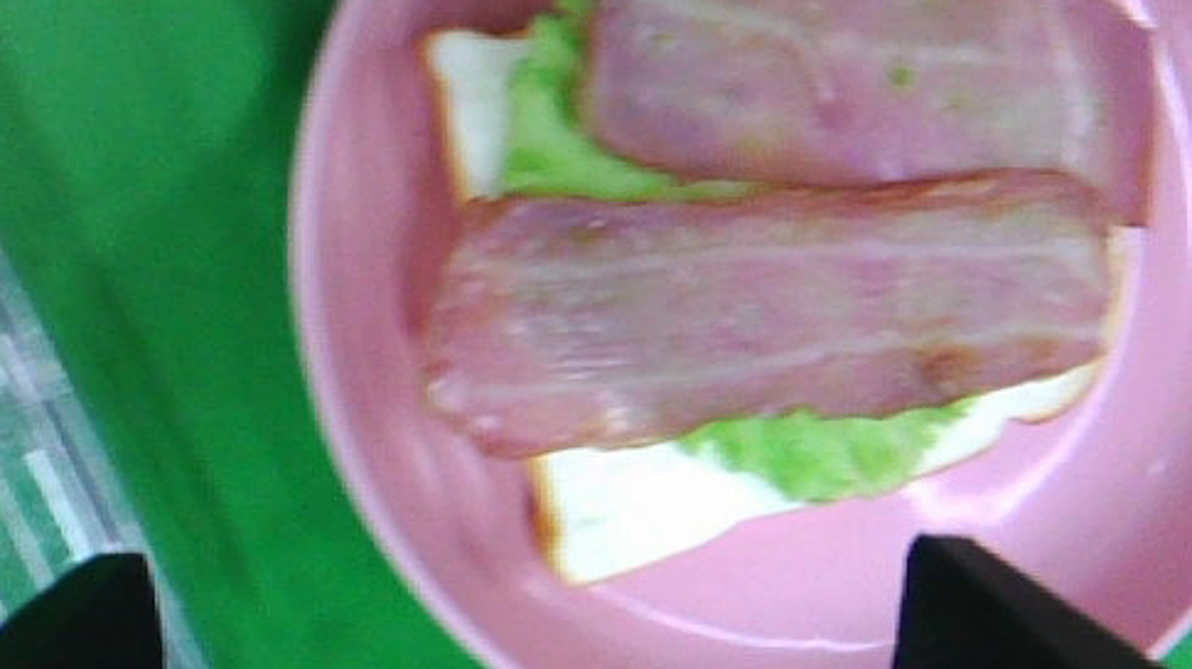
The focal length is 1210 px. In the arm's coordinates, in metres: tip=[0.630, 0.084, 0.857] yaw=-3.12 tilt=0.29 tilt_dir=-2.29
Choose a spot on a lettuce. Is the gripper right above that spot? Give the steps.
Lettuce: pixel (819, 461)
Spot straight below the gripper: (397, 393)
Error right in the picture ≈ 0.081 m
Error up in the picture ≈ -0.014 m
Picture right, in the arm's axes = (cos(yaw), sin(yaw)) = (cos(-3.12), sin(-3.12)) = (-1.000, -0.022)
Picture up, in the arm's axes = (-sin(yaw), cos(yaw)) = (0.022, -1.000)
Move = error right × picture right + error up × picture up = 0.081 × (-1.000, -0.022) + (-0.014) × (0.022, -1.000) = (-0.081, 0.012) m
Goal = tip + move = (0.630, 0.084) + (-0.081, 0.012) = (0.549, 0.096) m
Length of the move = √((-0.081)² + 0.012²) = 0.082 m
Lined up (within 0.02 m)? 0.082 ≥ 0.02, so no
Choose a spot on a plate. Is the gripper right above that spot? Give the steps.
Plate: pixel (733, 660)
Spot straight below the gripper: (397, 393)
Error right in the picture ≈ 0.072 m
Error up in the picture ≈ -0.061 m
Picture right, in the arm's axes = (cos(yaw), sin(yaw)) = (cos(-3.12), sin(-3.12)) = (-1.000, -0.022)
Picture up, in the arm's axes = (-sin(yaw), cos(yaw)) = (0.022, -1.000)
Move = error right × picture right + error up × picture up = 0.072 × (-1.000, -0.022) + (-0.061) × (0.022, -1.000) = (-0.073, 0.059) m
Goal = tip + move = (0.630, 0.084) + (-0.073, 0.059) = (0.557, 0.143) m
Length of the move = √((-0.073)² + 0.059²) = 0.094 m
Lined up (within 0.02 m)? 0.094 ≥ 0.02, so no
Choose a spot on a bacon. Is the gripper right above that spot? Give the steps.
Bacon: pixel (750, 57)
Spot straight below the gripper: (397, 393)
Error right in the picture ≈ 0.061 m
Error up in the picture ≈ 0.062 m
Picture right, in the arm's axes = (cos(yaw), sin(yaw)) = (cos(-3.12), sin(-3.12)) = (-1.000, -0.022)
Picture up, in the arm's axes = (-sin(yaw), cos(yaw)) = (0.022, -1.000)
Move = error right × picture right + error up × picture up = 0.061 × (-1.000, -0.022) + 0.062 × (0.022, -1.000) = (-0.060, -0.063) m
Goal = tip + move = (0.630, 0.084) + (-0.060, -0.063) = (0.570, 0.021) m
Length of the move = √((-0.060)² + (-0.063)²) = 0.087 m
Lined up (within 0.02 m)? 0.087 ≥ 0.02, so no
